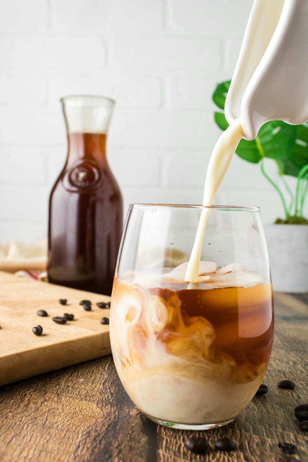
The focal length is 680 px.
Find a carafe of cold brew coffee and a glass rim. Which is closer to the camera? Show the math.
Carafe of cold brew coffee: at (84, 203), depth ≈ 70.9 cm
Glass rim: at (194, 207), depth ≈ 37.9 cm
Comparison: 37.9 < 70.9
Closer: glass rim
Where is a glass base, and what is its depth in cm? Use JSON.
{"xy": [188, 425], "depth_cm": 38.1}
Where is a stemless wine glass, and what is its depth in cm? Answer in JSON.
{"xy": [193, 318], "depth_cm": 36.9}
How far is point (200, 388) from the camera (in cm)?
37.1
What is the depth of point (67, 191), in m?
0.717
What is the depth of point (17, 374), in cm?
43.6
